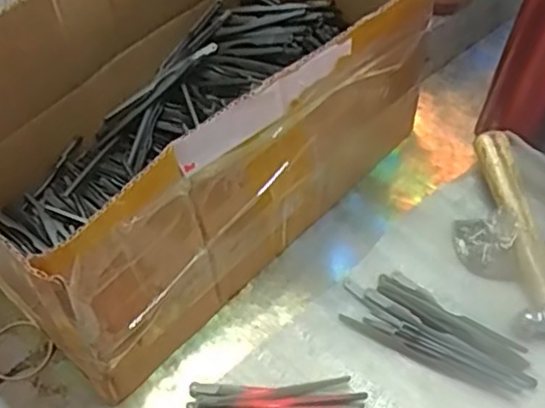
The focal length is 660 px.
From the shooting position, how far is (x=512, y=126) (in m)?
0.520

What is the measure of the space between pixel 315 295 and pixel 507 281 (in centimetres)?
13.3

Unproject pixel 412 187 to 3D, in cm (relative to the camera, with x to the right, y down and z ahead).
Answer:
(10.6, -1.2, 51.7)

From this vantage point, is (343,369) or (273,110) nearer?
(273,110)

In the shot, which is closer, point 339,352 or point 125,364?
point 125,364

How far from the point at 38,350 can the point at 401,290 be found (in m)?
0.248

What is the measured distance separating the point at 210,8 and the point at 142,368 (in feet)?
0.964

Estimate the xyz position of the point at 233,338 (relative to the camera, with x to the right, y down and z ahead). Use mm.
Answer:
(-26, 90, 438)

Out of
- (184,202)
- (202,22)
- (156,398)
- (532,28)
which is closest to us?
(184,202)

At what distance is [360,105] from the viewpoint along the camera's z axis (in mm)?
445

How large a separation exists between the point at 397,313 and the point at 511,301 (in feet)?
0.273

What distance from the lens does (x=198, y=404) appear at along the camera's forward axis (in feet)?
1.317

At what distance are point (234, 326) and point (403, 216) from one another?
15.3 centimetres

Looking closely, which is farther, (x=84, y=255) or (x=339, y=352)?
(x=339, y=352)

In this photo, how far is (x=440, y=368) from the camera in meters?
0.426

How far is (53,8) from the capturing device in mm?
428

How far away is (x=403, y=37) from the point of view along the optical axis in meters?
0.439

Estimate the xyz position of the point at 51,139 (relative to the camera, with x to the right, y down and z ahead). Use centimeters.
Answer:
(-16.1, -4.7, 48.2)

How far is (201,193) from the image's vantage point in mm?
371

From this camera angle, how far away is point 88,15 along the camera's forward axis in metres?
0.459

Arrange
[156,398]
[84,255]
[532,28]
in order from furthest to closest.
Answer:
1. [532,28]
2. [156,398]
3. [84,255]

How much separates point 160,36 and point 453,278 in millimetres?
286

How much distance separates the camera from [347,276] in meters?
0.466
